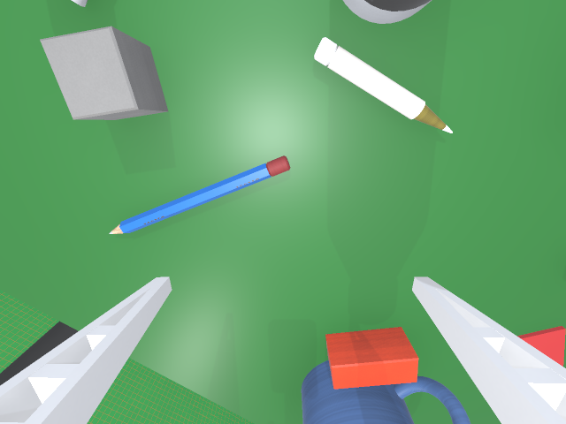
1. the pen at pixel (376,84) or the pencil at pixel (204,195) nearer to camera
pen
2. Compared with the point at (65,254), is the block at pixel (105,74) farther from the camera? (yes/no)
No.
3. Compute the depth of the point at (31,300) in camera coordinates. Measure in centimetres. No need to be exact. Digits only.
19
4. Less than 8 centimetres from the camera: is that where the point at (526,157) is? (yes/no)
No.
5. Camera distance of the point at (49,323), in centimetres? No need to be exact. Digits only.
47
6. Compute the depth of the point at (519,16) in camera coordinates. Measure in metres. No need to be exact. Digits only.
0.12
